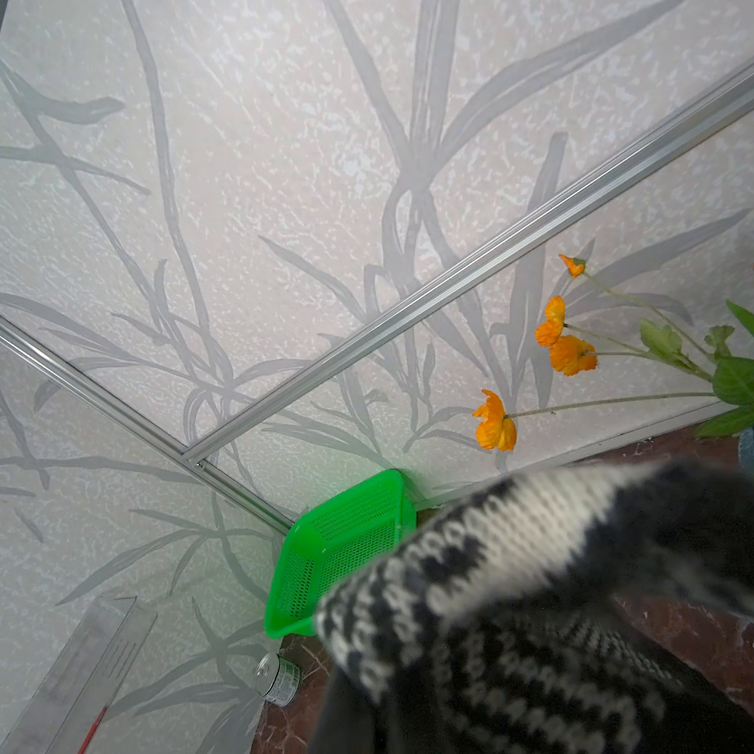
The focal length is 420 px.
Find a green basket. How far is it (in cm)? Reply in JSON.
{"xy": [361, 522], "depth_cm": 98.9}
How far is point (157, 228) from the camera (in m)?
0.64
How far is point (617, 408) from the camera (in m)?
0.69
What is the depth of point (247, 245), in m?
0.63
